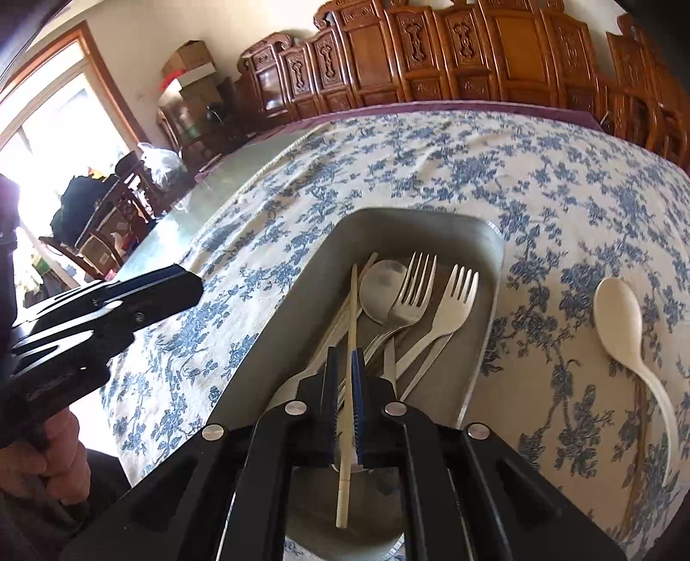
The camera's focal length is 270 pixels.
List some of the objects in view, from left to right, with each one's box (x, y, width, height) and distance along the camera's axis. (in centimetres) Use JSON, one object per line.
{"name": "clear plastic bag", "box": [138, 143, 50, 49], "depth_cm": 138.2}
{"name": "carved wooden chair", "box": [156, 109, 26, 49], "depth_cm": 128.6}
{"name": "gray metal tray", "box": [209, 208, 296, 353], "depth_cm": 17.2}
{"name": "silver metal fork", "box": [339, 253, 98, 154], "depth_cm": 18.5}
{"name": "silver metal spoon", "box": [360, 260, 47, 134], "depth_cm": 19.4}
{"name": "white plastic fork", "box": [396, 265, 83, 134], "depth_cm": 16.9}

